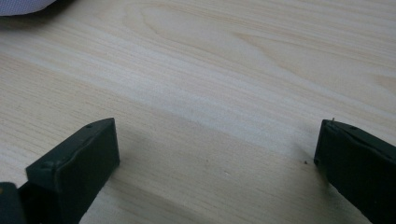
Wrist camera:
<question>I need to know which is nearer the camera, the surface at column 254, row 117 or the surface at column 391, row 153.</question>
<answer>surface at column 391, row 153</answer>
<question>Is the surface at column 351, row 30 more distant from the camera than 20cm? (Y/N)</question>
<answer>N.</answer>
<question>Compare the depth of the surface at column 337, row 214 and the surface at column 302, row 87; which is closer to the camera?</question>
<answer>surface at column 337, row 214</answer>
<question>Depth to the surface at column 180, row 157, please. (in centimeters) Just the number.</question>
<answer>10.0</answer>
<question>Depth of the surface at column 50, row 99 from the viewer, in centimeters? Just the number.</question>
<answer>11.4</answer>
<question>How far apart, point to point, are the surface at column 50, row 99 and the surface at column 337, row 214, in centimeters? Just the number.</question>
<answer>15.6</answer>
